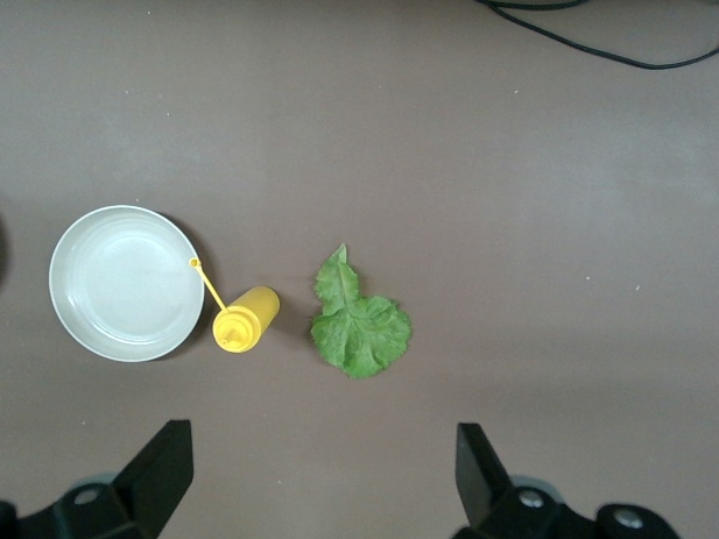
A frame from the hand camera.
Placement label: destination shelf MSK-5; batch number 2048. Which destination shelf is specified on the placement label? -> Shelf MSK-5.
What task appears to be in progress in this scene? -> The gripper appears to be positioned to handle the food-related items on the surface.
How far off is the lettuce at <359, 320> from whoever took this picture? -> Roughly 562 mm.
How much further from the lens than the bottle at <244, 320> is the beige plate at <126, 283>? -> Roughly 142 mm.
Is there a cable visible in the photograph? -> Yes, a dark cable.
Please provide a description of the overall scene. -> A pale round plate, a yellow squeeze bottle and a green leaf rest on a plain greyish-brown surface. A dark cable lies at the upper right, and two black gripper fingers extend into view from the bottom edge.
